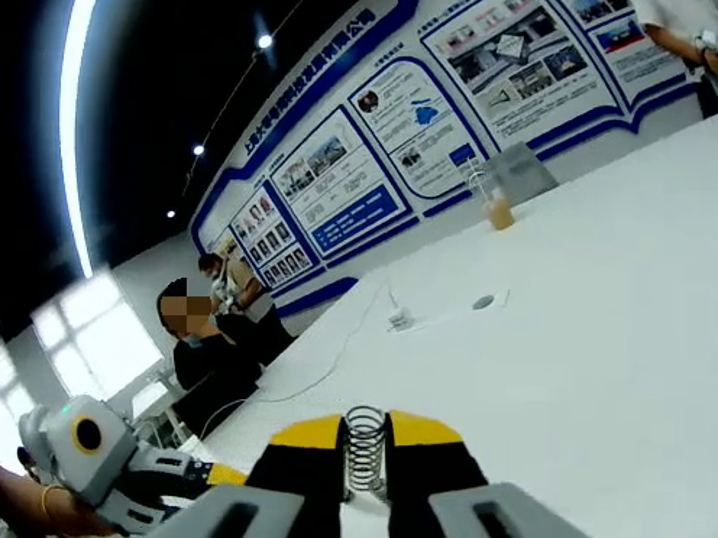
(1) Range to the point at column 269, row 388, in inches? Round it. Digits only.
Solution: 28
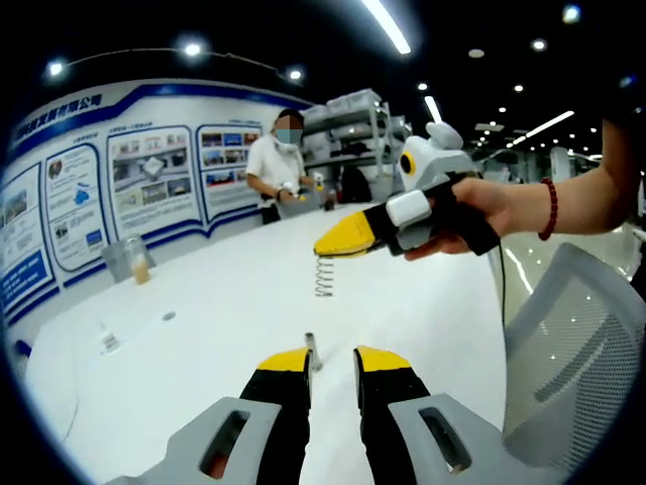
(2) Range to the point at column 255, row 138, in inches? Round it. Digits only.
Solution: 94
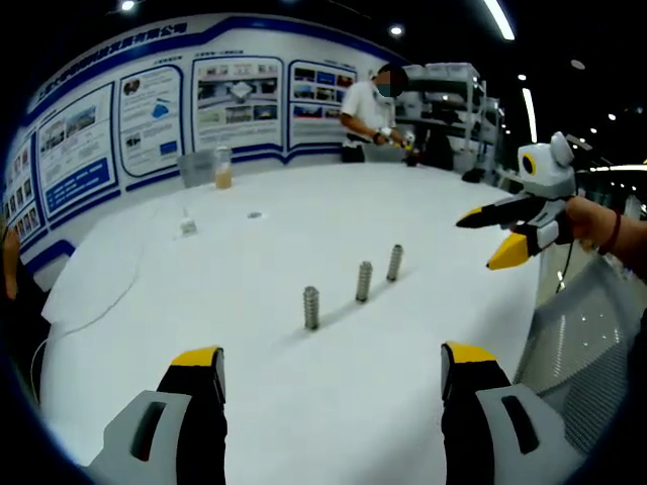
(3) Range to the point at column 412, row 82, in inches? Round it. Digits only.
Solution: 76
